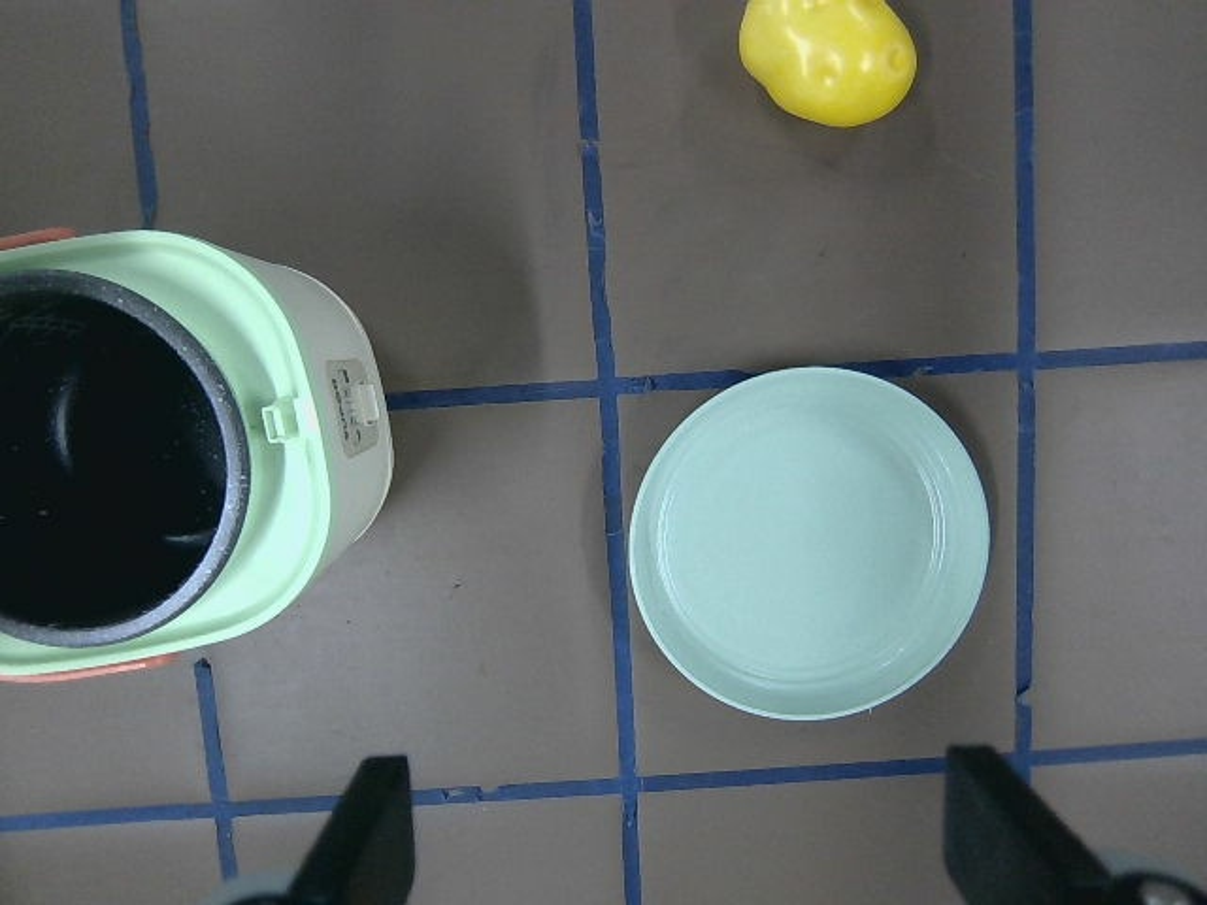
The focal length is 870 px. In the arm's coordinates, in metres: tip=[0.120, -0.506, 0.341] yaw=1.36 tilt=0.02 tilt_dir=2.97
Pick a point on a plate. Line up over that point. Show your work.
Plate: at (811, 538)
Going straight down, the gripper lands at: (632, 515)
Gap right in the picture: about 0.104 m
Gap up in the picture: about -0.018 m
Picture right, in the arm's axes = (cos(yaw), sin(yaw)) = (cos(1.36), sin(1.36)) = (0.209, 0.978)
Picture up, in the arm's axes = (-sin(yaw), cos(yaw)) = (-0.978, 0.209)
Move = gap right * picture right + gap up * picture up = 0.104 * (0.209, 0.978) + (-0.018) * (-0.978, 0.209) = (0.039, 0.098) m
Goal = tip + move = (0.120, -0.506) + (0.039, 0.098) = (0.159, -0.408) m
Distance to move = sqrt(0.039^2 + 0.098^2) = 0.105 m
Lined up before moving (within 0.02 m)? 0.105 >= 0.02, so no
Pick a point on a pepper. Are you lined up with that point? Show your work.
Pepper: at (828, 53)
Going straight down, the gripper lands at: (632, 515)
Gap right in the picture: about 0.100 m
Gap up in the picture: about 0.234 m
Picture right, in the arm's axes = (cos(yaw), sin(yaw)) = (cos(1.36), sin(1.36)) = (0.209, 0.978)
Picture up, in the arm's axes = (-sin(yaw), cos(yaw)) = (-0.978, 0.209)
Move = gap right * picture right + gap up * picture up = 0.100 * (0.209, 0.978) + 0.234 * (-0.978, 0.209) = (-0.208, 0.147) m
Goal = tip + move = (0.120, -0.506) + (-0.208, 0.147) = (-0.088, -0.359) m
Distance to move = sqrt((-0.208)^2 + 0.147^2) = 0.255 m
Lined up (within 0.02 m)? 0.255 >= 0.02, so no
